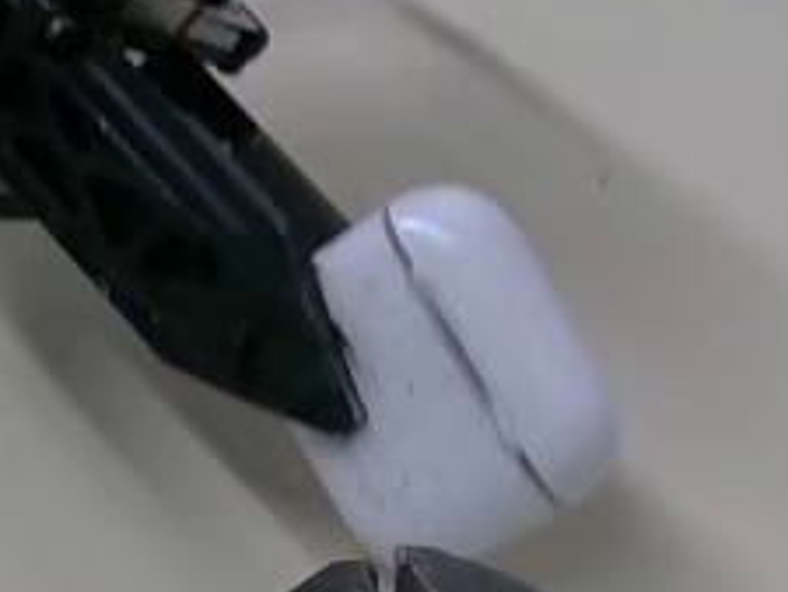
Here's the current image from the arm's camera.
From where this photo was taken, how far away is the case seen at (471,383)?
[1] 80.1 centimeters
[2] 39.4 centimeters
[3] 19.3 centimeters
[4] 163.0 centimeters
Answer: [3] 19.3 centimeters
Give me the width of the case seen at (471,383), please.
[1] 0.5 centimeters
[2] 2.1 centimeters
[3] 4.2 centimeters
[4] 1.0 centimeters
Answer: [3] 4.2 centimeters
